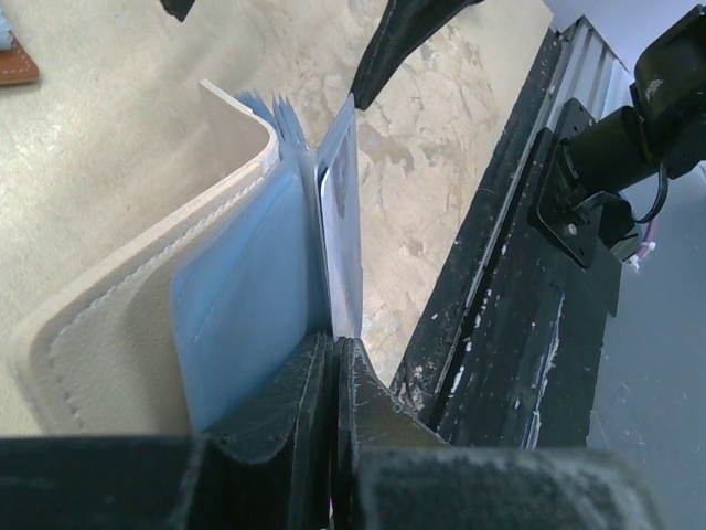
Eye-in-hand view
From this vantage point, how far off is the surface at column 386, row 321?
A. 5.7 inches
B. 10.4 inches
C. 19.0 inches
B
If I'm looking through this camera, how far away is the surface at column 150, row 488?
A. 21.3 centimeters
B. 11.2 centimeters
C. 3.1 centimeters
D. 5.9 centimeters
C
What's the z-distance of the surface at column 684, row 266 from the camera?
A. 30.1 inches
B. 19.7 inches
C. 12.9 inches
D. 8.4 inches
B
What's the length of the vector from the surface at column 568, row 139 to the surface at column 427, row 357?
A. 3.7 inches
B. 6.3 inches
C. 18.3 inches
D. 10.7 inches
D
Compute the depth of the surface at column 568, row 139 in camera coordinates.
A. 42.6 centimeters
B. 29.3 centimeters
A
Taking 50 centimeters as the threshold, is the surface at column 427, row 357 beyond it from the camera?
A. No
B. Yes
A
